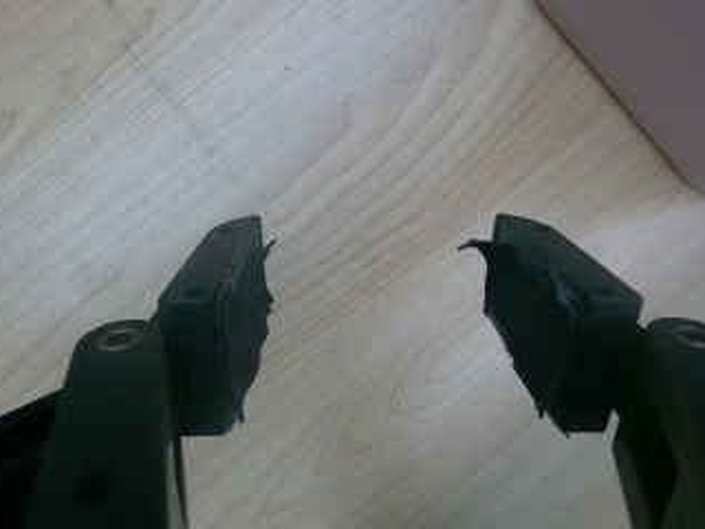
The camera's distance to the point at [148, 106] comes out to 22.8 cm.
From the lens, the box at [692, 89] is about 19.4 cm away.
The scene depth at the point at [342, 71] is 23.2 cm.
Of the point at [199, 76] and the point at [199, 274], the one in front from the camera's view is the point at [199, 274].
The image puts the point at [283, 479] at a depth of 21.5 cm.
